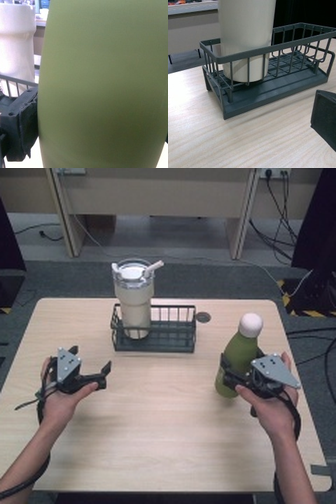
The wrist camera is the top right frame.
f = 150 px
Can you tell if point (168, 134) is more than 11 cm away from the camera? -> yes
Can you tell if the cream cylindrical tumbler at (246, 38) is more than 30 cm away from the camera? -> no
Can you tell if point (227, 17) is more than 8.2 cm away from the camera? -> yes
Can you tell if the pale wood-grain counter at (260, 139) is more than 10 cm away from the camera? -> yes
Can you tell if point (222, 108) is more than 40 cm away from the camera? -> no
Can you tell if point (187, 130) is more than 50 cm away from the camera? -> no
